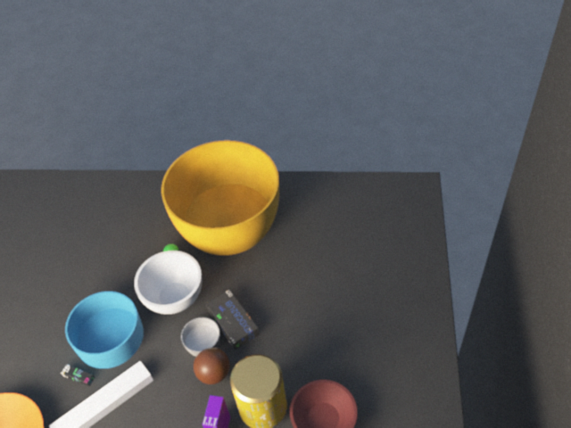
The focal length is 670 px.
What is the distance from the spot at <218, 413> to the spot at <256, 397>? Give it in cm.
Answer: 6.7 cm
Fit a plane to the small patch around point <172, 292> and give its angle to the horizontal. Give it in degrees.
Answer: 0 deg
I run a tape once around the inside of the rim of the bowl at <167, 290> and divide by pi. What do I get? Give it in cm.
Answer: 10.3 cm
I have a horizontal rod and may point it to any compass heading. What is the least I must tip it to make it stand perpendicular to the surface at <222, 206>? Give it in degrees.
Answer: 90 deg
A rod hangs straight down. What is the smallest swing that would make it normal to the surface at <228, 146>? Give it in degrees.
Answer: 87 deg
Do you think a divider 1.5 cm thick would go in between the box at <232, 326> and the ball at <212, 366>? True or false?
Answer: true
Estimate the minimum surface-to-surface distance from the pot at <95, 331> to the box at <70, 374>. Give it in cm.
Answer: 1.5 cm
